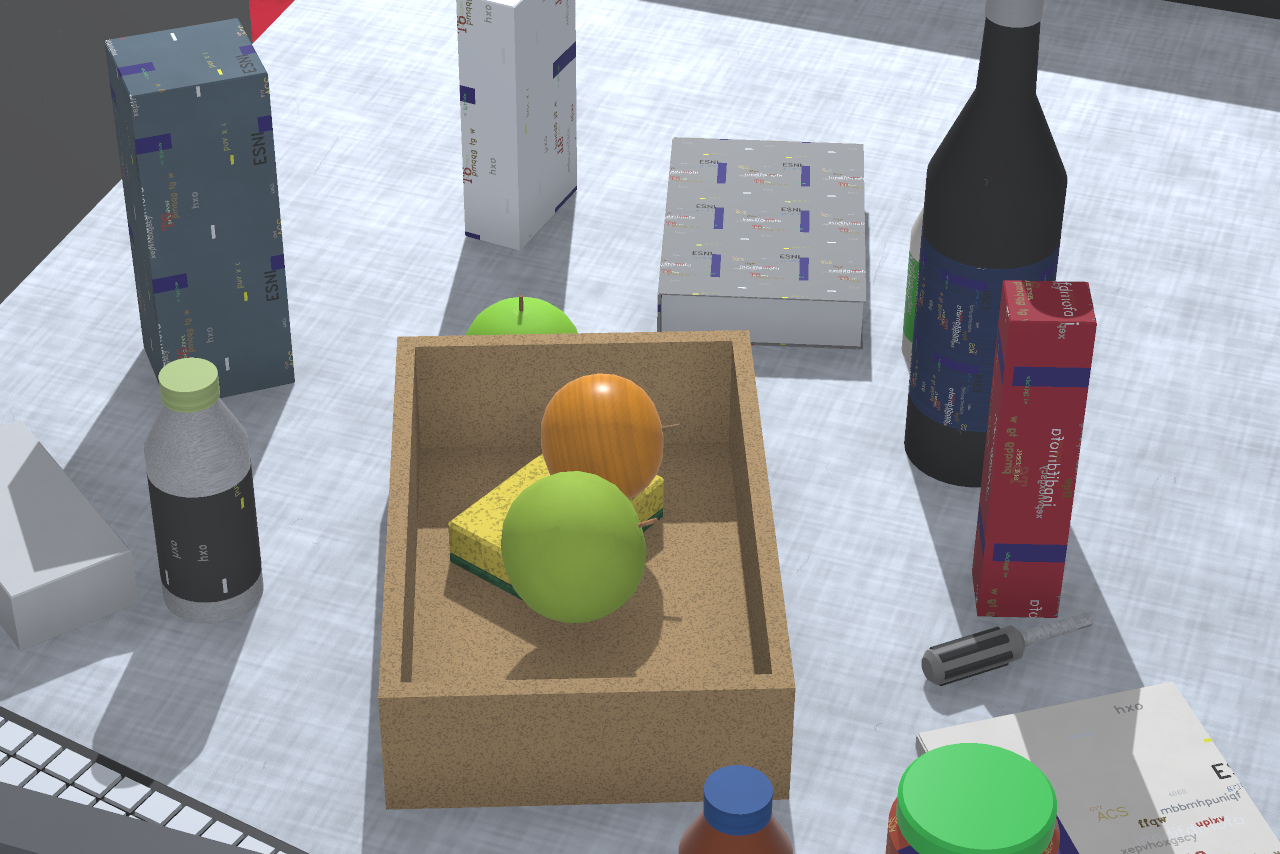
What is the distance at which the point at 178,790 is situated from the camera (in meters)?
1.33

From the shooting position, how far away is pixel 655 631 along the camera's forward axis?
1.42 meters

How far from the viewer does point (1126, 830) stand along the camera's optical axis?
51.17 inches

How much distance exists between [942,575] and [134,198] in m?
0.51

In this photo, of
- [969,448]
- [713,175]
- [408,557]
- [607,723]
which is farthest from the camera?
[713,175]

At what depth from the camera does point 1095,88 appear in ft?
6.22

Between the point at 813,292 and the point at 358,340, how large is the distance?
0.920ft

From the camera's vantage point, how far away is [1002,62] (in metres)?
1.39

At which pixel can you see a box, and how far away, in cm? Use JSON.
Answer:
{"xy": [1032, 446], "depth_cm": 136.9}

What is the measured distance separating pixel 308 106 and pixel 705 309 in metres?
0.39

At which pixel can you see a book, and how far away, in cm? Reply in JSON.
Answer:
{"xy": [765, 241], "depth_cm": 166.8}

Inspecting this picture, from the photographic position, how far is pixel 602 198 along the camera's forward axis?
1774 millimetres

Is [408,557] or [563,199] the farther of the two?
[563,199]

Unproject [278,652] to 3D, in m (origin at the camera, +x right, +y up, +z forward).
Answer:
(-0.191, -0.119, 1.413)

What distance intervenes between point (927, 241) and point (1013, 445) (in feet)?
0.48

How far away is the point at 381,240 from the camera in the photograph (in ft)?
5.68

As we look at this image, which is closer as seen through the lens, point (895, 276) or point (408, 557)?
point (408, 557)

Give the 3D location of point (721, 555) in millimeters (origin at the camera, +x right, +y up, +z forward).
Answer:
(45, -71, 1475)

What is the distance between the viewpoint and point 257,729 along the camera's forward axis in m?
1.37
